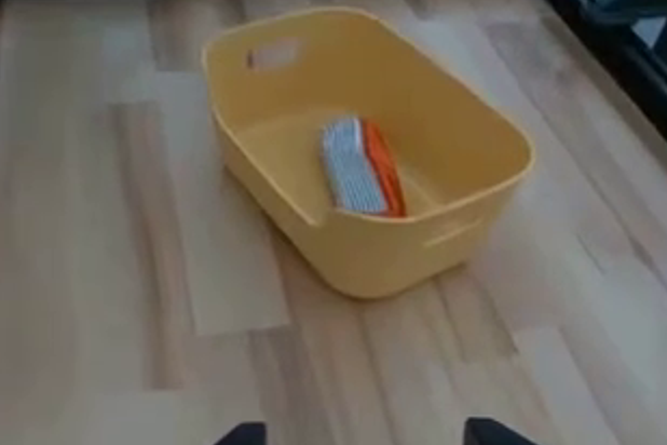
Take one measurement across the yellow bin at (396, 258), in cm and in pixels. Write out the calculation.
Physical span ≈ 16.4 cm
Edge pixels: (217, 36), (474, 247)
Apparent span = √((474 - 217)² + (247 - 36)²) = 333 px
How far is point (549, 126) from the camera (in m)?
0.42
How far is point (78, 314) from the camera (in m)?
0.30
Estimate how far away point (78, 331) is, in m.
0.30
